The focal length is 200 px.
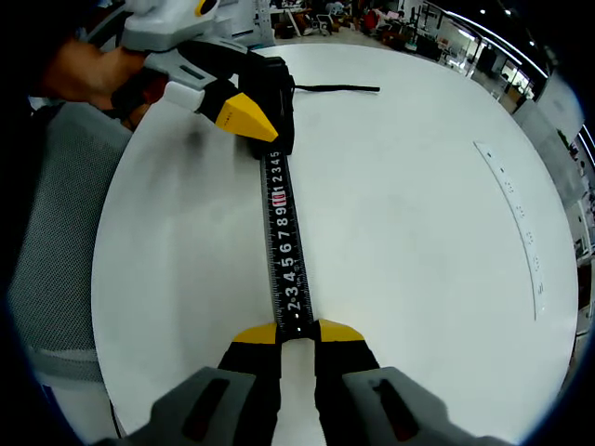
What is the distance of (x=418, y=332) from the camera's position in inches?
4.59

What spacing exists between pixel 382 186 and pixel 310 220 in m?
0.08

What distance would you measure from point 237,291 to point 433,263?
0.16m

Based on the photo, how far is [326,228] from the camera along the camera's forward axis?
0.499 ft

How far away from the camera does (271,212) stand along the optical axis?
138 millimetres

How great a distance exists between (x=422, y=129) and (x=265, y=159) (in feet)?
0.70

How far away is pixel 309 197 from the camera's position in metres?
0.16

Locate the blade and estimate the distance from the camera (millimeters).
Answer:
(281, 241), 130 millimeters

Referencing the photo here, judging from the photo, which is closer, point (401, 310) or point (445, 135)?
point (401, 310)

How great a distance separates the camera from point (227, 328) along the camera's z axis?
0.12m

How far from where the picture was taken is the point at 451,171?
0.17m

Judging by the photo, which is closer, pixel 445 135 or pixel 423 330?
pixel 423 330

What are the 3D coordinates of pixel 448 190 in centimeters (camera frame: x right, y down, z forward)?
(16.1, -4.2, 16.4)

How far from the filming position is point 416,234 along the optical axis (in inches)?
5.79

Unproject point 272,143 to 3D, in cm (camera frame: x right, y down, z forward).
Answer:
(-2.4, -7.6, 16.3)

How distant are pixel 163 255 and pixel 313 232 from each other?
0.14m

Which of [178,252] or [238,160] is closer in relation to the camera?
[178,252]

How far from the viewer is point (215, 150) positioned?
192 millimetres
